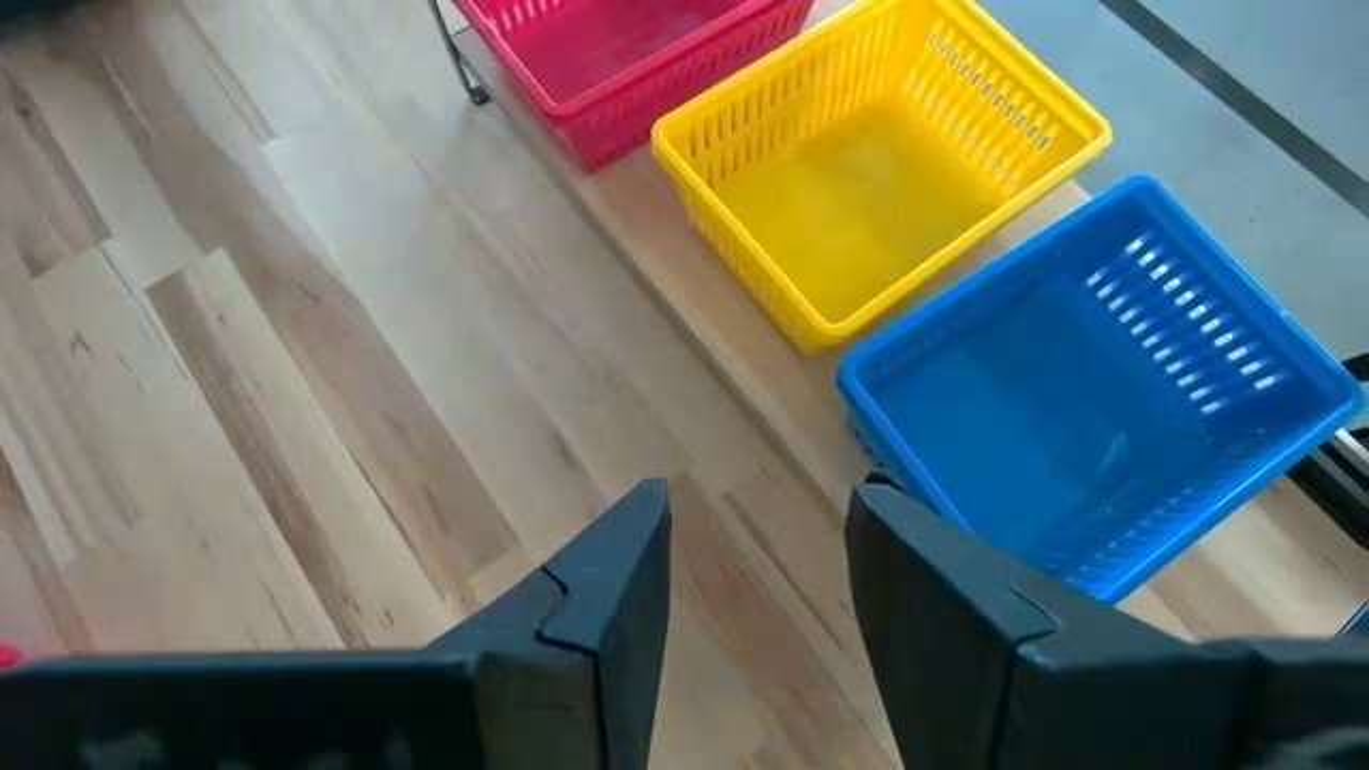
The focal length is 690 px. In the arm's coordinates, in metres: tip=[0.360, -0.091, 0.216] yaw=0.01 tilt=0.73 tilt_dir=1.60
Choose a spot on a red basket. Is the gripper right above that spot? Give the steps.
Red basket: pixel (582, 50)
Spot straight below the gripper: (723, 605)
Gap right in the picture ≈ -0.081 m
Gap up in the picture ≈ 0.309 m
Picture right, in the arm's axes = (cos(yaw), sin(yaw)) = (cos(0.01), sin(0.01)) = (1.000, 0.010)
Picture up, in the arm's axes = (-sin(yaw), cos(yaw)) = (-0.010, 1.000)
Move = gap right * picture right + gap up * picture up = -0.081 * (1.000, 0.010) + 0.309 * (-0.010, 1.000) = (-0.084, 0.308) m
Goal = tip + move = (0.360, -0.091) + (-0.084, 0.308) = (0.276, 0.217) m
Distance to move = sqrt((-0.084)^2 + 0.308^2) = 0.319 m
Lined up (within 0.02 m)? 0.319 >= 0.02, so no
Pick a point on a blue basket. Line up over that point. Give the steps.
Blue basket: pixel (1100, 392)
Spot straight below the gripper: (723, 605)
Gap right in the picture ≈ 0.169 m
Gap up in the picture ≈ 0.089 m
Picture right, in the arm's axes = (cos(yaw), sin(yaw)) = (cos(0.01), sin(0.01)) = (1.000, 0.010)
Picture up, in the arm's axes = (-sin(yaw), cos(yaw)) = (-0.010, 1.000)
Move = gap right * picture right + gap up * picture up = 0.169 * (1.000, 0.010) + 0.089 * (-0.010, 1.000) = (0.168, 0.091) m
Goal = tip + move = (0.360, -0.091) + (0.168, 0.091) = (0.528, 0.000) m
Distance to move = sqrt(0.168^2 + 0.091^2) = 0.191 m
Lined up to begin with (within 0.02 m)? 0.191 >= 0.02, so no
